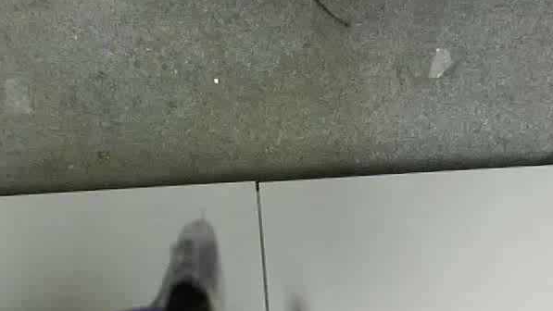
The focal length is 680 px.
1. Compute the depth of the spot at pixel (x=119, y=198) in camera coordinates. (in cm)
112.0 cm from the camera.
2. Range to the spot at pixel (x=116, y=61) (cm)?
Depth: 122.0 cm.
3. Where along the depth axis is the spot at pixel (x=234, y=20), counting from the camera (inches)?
I'd estimate 47.6 in.
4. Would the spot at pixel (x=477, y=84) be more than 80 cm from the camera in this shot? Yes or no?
Yes
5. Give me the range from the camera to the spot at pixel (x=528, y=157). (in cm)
The spot at pixel (x=528, y=157) sits about 133.8 cm away.
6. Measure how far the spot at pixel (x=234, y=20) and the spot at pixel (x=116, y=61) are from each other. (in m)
0.223 m
